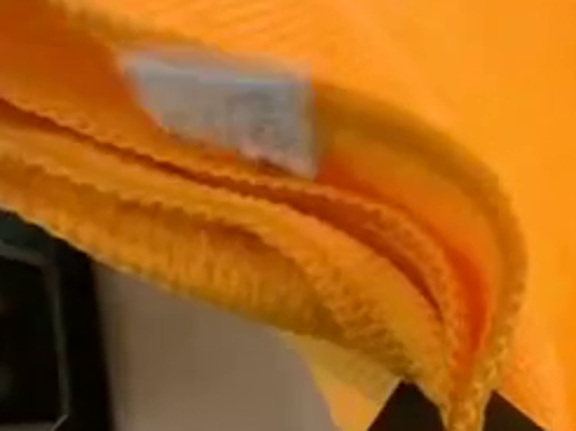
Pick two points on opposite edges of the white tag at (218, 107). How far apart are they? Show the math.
Actual size ≈ 1.3 cm
Edges: (206, 146), (234, 59)
Size in pixels = √((234 − 206)² + (146 − 59)²) = 91 px
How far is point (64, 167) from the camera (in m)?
0.103
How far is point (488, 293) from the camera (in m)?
0.098
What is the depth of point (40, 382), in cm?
17.7
